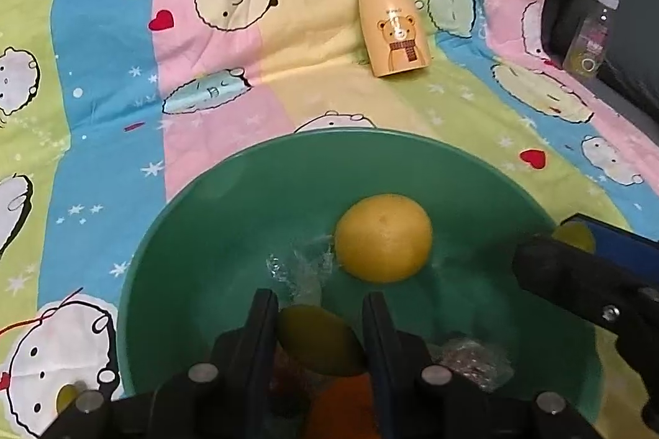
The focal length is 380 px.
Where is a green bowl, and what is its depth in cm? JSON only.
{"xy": [276, 197], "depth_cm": 22.0}
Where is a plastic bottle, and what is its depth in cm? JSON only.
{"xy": [583, 59], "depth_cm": 48.7}
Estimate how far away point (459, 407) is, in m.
0.067
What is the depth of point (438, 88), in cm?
39.9
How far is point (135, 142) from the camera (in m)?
0.342
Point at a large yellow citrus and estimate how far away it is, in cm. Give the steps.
Location: (383, 239)
Edge pixels: (335, 242), (431, 234)
Apparent size = √((431 - 335)² + (242 - 234)²) = 96 px
Real size ≈ 5.5 cm
Distance = focal length × real size / apparent size = 380 × 5.5 / 96 = 21.8 cm
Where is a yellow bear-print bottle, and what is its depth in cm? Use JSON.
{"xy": [390, 23], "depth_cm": 36.7}
